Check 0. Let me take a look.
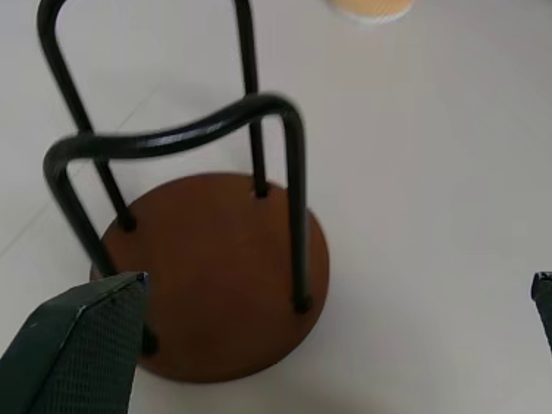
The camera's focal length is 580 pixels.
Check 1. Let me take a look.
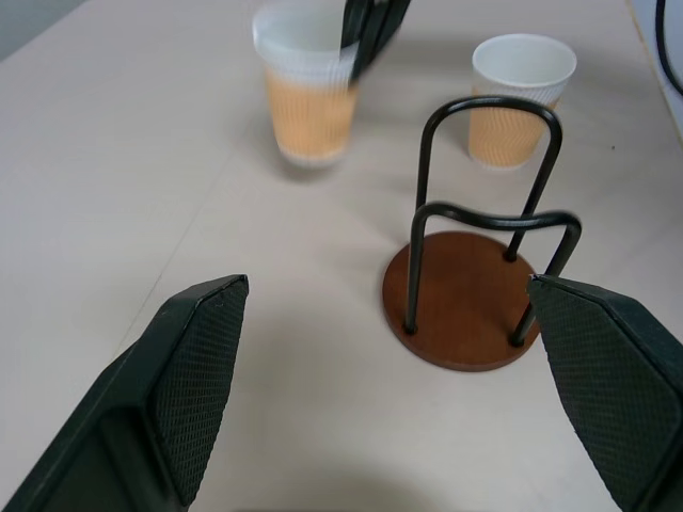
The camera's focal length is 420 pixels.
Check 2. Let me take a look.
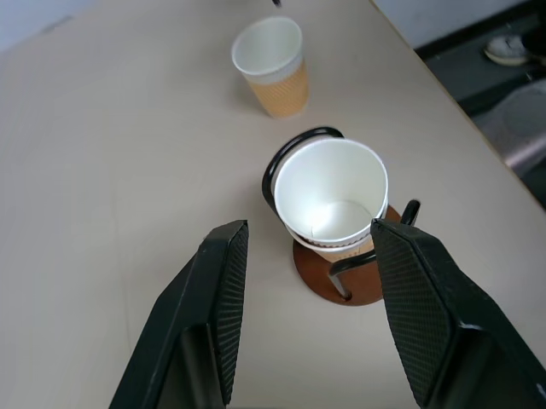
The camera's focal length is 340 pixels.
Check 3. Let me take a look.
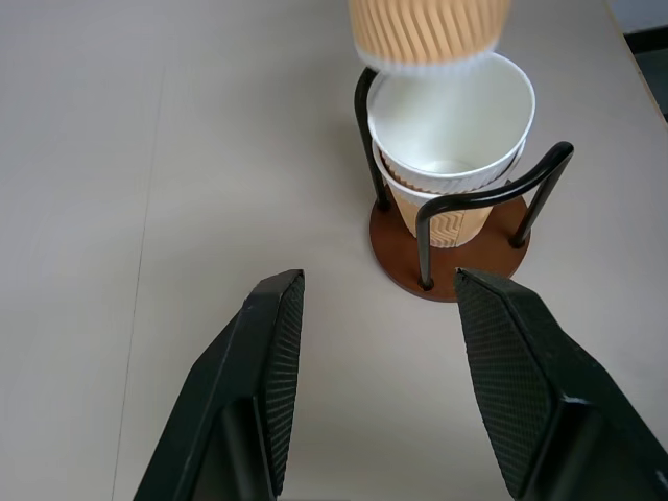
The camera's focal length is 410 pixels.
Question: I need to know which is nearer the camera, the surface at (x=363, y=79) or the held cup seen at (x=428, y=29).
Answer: held cup seen at (x=428, y=29)

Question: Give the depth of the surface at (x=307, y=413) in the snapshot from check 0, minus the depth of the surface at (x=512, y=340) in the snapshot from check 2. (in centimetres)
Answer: 15.8

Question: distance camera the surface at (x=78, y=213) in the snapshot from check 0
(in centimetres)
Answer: 16.6

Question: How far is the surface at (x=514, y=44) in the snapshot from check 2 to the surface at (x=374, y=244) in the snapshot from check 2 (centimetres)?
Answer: 120.8

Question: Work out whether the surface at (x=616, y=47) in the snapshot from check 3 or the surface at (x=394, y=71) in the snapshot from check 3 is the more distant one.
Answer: surface at (x=616, y=47) in the snapshot from check 3

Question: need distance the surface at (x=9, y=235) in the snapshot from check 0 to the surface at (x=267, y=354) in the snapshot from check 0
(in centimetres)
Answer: 14.5

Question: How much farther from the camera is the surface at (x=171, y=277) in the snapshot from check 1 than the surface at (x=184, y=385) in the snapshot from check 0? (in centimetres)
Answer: 9.3

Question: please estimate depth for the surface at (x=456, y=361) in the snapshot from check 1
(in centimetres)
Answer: 25.1

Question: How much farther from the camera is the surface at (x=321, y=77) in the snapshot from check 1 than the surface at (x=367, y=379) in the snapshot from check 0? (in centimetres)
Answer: 4.0

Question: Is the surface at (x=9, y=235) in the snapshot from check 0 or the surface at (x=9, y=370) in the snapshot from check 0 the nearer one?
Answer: surface at (x=9, y=370) in the snapshot from check 0

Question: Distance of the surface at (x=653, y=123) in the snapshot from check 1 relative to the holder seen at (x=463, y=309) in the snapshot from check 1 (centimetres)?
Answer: 27.4

